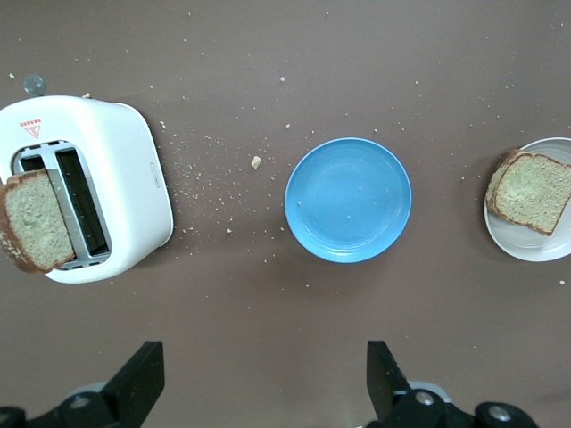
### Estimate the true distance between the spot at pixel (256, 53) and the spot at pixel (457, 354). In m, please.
0.618 meters.

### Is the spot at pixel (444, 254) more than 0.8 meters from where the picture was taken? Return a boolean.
False

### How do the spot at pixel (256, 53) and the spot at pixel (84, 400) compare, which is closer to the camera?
The spot at pixel (84, 400).

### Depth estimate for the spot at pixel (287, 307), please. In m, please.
0.605 meters.

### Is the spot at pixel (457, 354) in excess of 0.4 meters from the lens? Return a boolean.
True

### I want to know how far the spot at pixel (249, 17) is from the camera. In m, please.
0.504 meters.

